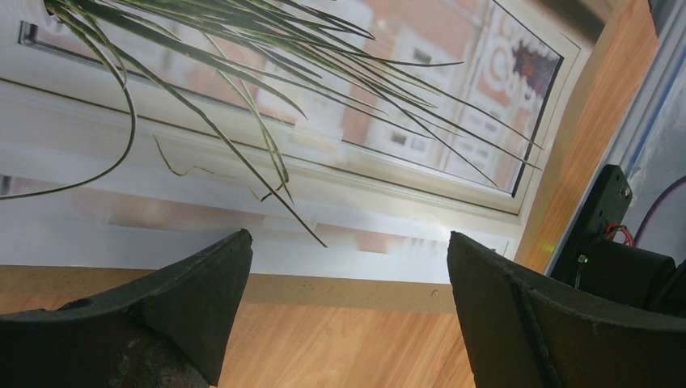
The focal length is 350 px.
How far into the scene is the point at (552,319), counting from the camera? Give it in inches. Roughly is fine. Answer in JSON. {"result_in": 3}
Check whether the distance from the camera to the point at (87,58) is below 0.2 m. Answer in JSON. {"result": true}
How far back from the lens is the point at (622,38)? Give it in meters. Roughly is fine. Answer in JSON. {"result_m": 0.30}
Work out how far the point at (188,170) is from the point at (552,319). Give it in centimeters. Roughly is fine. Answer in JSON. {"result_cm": 13}
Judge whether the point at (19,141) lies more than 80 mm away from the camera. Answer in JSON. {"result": true}
